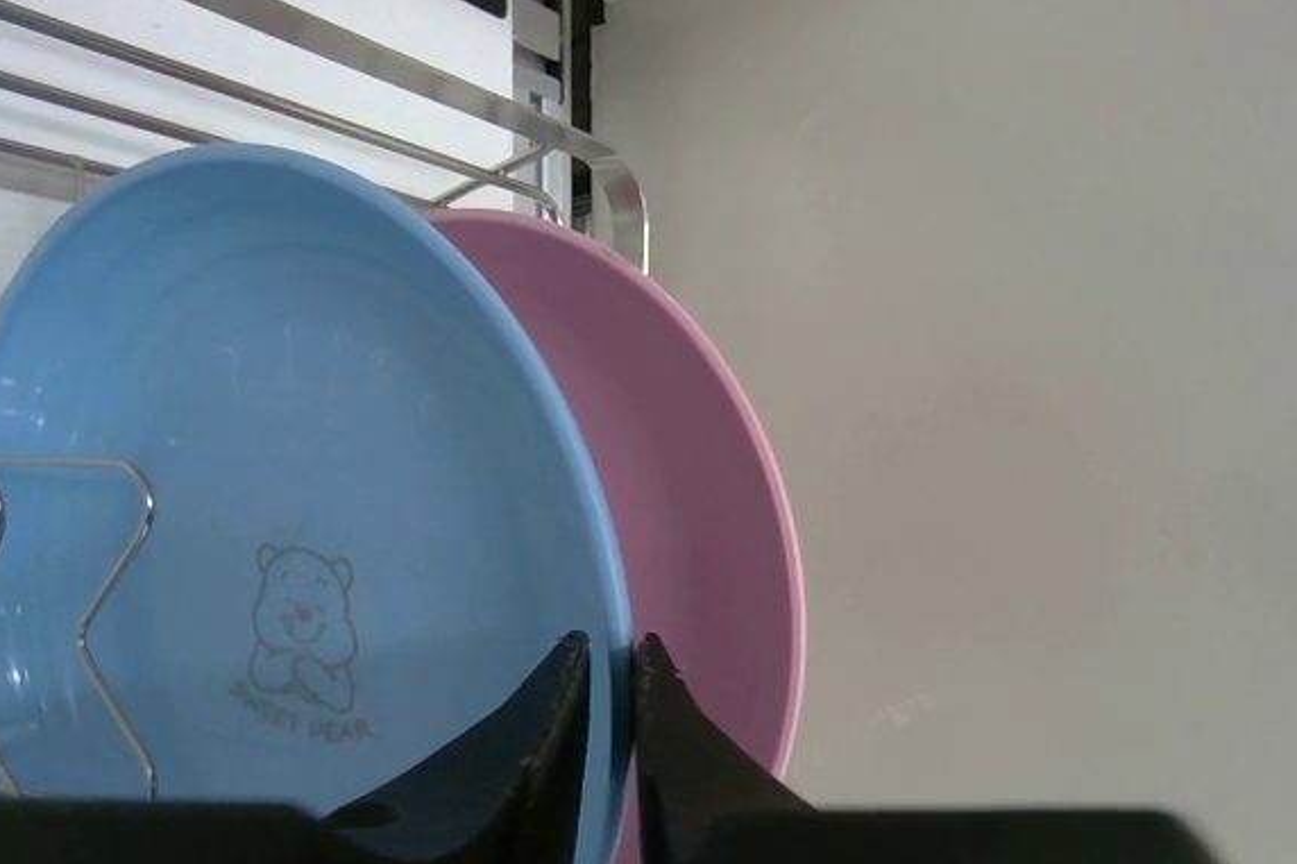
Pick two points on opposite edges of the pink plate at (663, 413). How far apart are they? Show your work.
True size ≈ 12.3 cm
Edges: (548, 223), (795, 726)
Apparent size = √((795 - 548)² + (726 - 223)²) = 560 px
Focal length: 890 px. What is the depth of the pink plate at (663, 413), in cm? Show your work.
Depth = focal length · true size / apparent size = 890 · 12.3 / 560 = 19.5 cm
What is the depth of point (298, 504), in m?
0.20
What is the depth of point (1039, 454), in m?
0.35
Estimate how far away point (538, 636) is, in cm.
17.0
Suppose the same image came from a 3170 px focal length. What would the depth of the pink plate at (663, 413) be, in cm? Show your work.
Depth = focal length · true size / apparent size = 3170 · 12.3 / 560 = 69.6 cm
